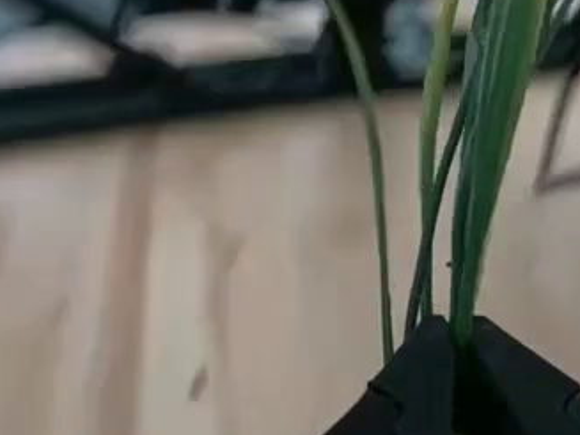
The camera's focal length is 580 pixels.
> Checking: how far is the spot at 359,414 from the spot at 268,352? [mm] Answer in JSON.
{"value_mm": 268}
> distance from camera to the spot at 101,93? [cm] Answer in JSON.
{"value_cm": 51.6}
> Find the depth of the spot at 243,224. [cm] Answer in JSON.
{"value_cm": 40.5}
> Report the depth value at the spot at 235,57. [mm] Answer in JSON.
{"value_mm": 520}
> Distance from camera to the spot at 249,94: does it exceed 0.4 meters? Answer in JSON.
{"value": true}
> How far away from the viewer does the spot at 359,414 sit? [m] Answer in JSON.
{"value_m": 0.066}
